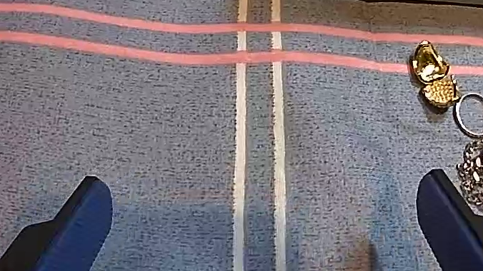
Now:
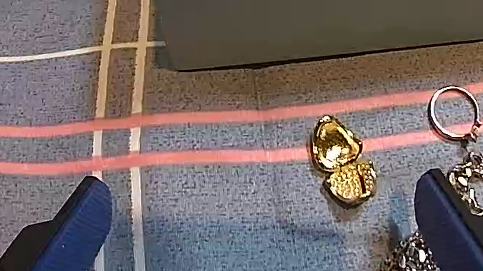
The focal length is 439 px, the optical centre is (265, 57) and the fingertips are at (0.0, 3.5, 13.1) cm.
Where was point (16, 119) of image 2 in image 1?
[158, 16]
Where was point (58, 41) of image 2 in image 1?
out of view
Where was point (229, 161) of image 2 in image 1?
[352, 65]
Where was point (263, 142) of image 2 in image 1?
[376, 55]
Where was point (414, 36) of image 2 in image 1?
out of view
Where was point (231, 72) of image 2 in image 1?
[350, 1]
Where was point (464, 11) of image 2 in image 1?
out of view
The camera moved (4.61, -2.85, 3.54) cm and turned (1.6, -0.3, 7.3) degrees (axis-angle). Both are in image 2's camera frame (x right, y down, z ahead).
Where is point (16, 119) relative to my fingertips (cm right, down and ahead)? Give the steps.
In image 1: (158, 16)
Lens distortion: too large to triangulate
Depth ~ 13.6 cm
Right of the camera ~ -8.8 cm
Down from the camera ~ 2.2 cm
From the fingertips = (right, down, depth) - fingertips = (-8.8, 2.2, 13.6) - (0.0, 3.5, 13.1) = (-8.8, -1.3, 0.5) cm
If I closed now, would that point be between the fingertips? no
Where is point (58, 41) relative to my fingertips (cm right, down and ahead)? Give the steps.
In image 1: out of view, so can't triangulate
Depth ~ 15.5 cm
Right of the camera ~ -7.9 cm
Down from the camera ~ -0.6 cm
From the fingertips = (right, down, depth) - fingertips = (-7.9, -0.6, 15.5) - (0.0, 3.5, 13.1) = (-7.9, -4.1, 2.4) cm
If I closed now, would that point be between the fingertips? no
